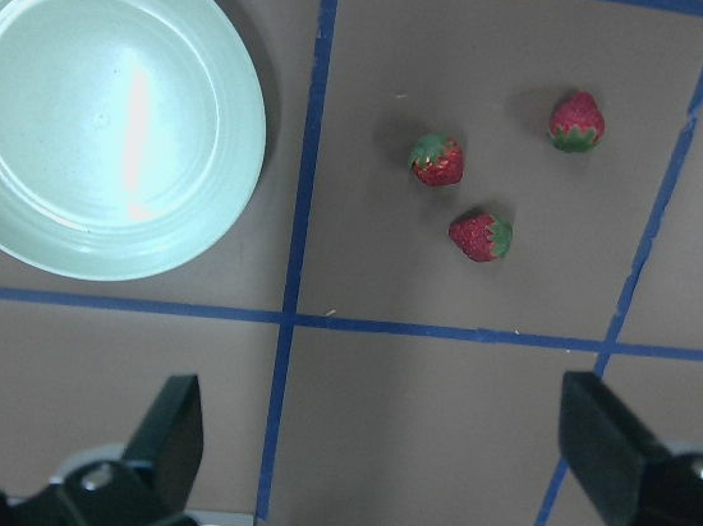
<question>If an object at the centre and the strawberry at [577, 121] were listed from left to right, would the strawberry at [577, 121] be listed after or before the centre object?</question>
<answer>after</answer>
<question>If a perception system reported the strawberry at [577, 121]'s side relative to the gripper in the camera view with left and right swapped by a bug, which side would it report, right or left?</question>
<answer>left</answer>
